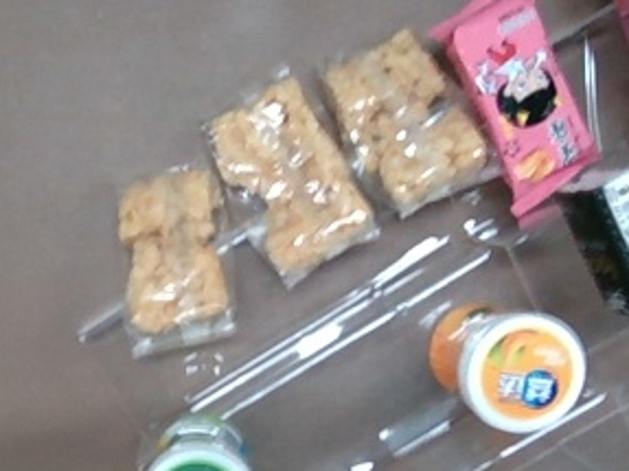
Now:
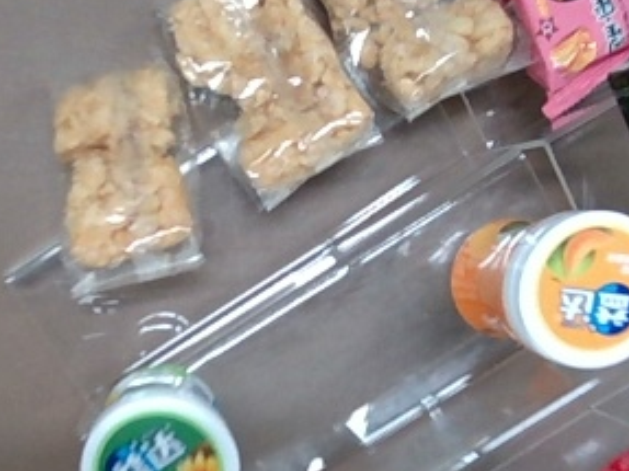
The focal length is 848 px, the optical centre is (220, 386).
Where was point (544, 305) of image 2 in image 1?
[486, 386]
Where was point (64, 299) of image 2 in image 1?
[126, 353]
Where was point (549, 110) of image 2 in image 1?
[515, 210]
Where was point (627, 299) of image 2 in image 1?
[550, 382]
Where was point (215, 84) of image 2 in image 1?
[247, 184]
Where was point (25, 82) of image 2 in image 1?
[95, 178]
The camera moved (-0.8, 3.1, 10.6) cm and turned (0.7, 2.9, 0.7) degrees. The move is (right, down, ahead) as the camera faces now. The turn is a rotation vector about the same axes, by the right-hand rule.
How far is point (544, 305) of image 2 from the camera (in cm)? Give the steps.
In image 1: (486, 386)
Lens distortion: small
Corrected for the turn = (486, 386) rotated by (-0.7, -2.9, -0.7) degrees = (440, 393)
Disparity in x = 440 - 544 = -104 px
Pixels from centre = 440 - 220 = 220 px
Depth = (focal length * move right - pixels from centre * move ahead) / disparity = (848 * (-0.8) - 220 * 10.6) / (-104) = (-678.4 - 2332) / (-104) = -3010.4 / (-104) = 28.9 cm
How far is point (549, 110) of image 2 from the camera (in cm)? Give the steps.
In image 1: (515, 210)
Lens distortion: small
Corrected for the turn = (515, 210) rotated by (-0.7, -2.9, -0.7) degrees = (465, 220)
Disparity in y = 220 - 110 = 110 px
Pixels from centre = 220 - 386 = -166 px
Depth = (focal length * move down - pixels from centre * move ahead) / disparity = (848 * 3.1 - (-166) * 10.6) / 110 = (2628.8 - (-1759.6)) / 110 = 4388.4 / 110 = 39.9 cm
